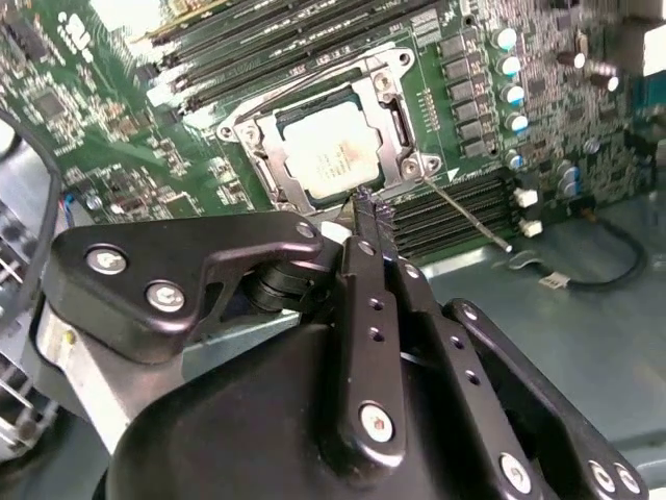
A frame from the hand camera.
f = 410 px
closest to lens, the thin silver windowed cpu cover near (387,146) or the surface at (118,251): The surface at (118,251)
closest to lens, the thin metal lever rod near (468,215) or the surface at (82,40): The surface at (82,40)
closest to lens, the surface at (302,177) or the surface at (535,472): The surface at (535,472)
closest to lens, the surface at (133,84) or the surface at (406,393): The surface at (406,393)
closest to lens, the flat silvery-beige square cpu near (332,156) or the surface at (167,294): The surface at (167,294)
distance from the thin metal lever rod near (468,215) to the thin silver windowed cpu cover near (387,146): 6.4 cm
